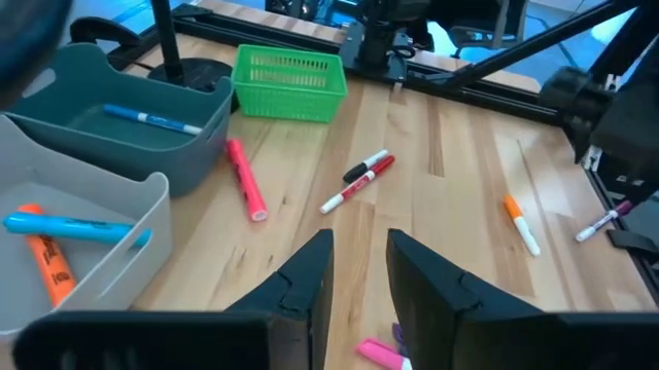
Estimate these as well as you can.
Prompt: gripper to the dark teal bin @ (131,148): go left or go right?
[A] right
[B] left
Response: [B] left

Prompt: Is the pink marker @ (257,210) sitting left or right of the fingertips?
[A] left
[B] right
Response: [A] left

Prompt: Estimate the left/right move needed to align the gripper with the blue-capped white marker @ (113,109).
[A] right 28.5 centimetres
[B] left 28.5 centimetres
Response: [B] left 28.5 centimetres

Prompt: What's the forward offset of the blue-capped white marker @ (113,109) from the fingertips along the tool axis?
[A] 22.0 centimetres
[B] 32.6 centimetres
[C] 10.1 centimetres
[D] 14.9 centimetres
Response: [B] 32.6 centimetres

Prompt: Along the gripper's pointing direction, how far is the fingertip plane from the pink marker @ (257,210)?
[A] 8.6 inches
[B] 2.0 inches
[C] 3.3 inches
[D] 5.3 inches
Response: [A] 8.6 inches

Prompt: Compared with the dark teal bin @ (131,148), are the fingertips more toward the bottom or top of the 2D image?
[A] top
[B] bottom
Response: [B] bottom

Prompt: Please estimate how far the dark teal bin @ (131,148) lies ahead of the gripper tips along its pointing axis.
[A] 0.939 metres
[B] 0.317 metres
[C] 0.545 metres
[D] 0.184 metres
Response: [D] 0.184 metres

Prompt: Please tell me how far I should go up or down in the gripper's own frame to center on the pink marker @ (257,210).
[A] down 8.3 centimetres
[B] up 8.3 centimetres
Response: [A] down 8.3 centimetres

